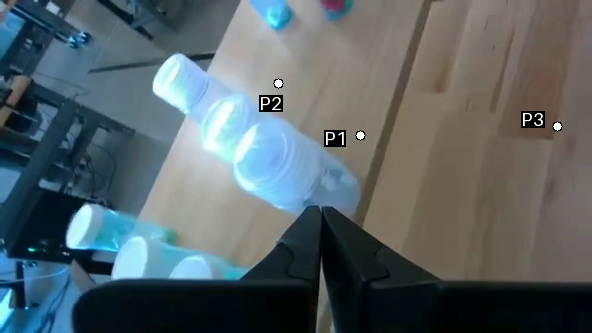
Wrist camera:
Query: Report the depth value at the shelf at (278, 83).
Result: 8.7 in
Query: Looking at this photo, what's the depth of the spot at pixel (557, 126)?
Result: 9.3 in
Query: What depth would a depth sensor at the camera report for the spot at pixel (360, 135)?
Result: 6.5 in
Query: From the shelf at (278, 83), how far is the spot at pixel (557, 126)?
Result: 8.9 in
